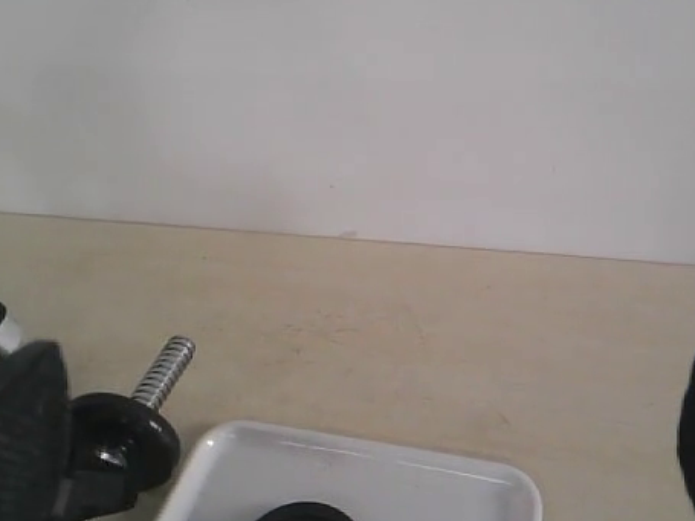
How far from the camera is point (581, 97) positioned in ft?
2.10

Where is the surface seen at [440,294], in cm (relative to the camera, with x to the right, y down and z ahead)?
(9.0, 3.2, 72.8)

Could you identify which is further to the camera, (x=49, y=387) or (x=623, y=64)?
(x=623, y=64)

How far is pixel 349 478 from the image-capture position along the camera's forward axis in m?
0.57

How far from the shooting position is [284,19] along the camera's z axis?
66.6 centimetres

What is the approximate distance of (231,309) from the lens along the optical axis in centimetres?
74.5

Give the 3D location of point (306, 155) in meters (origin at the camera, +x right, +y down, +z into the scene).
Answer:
(-0.042, -0.106, 0.757)

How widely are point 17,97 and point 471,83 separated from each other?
1.578 ft

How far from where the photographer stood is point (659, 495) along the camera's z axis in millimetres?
533

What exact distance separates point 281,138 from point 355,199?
0.322 feet

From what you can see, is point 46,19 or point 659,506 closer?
point 659,506

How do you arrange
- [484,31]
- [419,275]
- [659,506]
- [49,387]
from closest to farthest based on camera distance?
[49,387]
[659,506]
[484,31]
[419,275]

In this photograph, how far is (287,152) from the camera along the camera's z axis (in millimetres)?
761

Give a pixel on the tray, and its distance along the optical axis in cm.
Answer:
[437, 517], 53.9 cm

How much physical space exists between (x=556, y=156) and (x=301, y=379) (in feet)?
1.00

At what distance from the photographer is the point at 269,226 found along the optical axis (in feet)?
2.73

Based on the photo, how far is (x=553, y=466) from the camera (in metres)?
0.56

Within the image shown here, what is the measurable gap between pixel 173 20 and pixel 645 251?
0.50 m
